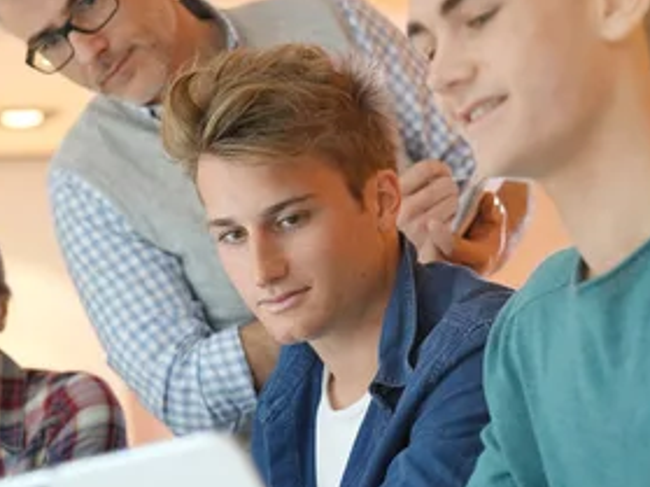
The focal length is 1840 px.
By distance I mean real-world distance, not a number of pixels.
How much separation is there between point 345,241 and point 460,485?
0.28m

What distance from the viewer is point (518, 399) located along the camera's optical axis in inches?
55.0

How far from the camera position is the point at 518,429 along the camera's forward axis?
139 cm

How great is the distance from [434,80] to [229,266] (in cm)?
38

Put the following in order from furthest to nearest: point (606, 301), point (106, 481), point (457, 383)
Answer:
1. point (457, 383)
2. point (606, 301)
3. point (106, 481)

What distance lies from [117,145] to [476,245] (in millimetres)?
441

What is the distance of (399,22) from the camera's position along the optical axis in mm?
1572

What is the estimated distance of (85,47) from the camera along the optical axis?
1.89 m

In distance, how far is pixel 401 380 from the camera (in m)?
1.63

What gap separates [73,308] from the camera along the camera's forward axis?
6.61 feet

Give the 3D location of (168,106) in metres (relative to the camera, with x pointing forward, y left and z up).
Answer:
(1.70, 0.14, 0.13)

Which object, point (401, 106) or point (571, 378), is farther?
point (401, 106)

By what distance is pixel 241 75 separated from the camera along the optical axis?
5.51 ft

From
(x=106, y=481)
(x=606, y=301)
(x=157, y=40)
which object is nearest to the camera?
(x=106, y=481)

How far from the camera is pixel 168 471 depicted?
1032mm

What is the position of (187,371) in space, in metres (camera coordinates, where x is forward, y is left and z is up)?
(1.89, 0.14, -0.13)

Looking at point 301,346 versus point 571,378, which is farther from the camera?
point 301,346

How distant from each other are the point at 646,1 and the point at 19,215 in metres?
0.94

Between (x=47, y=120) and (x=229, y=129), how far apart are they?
40cm

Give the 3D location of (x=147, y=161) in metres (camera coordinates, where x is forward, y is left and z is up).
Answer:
(1.86, 0.18, 0.08)

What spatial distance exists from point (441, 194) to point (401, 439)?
0.24 m

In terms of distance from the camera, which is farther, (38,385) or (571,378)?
(38,385)

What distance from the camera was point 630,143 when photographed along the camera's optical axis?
1.29 m
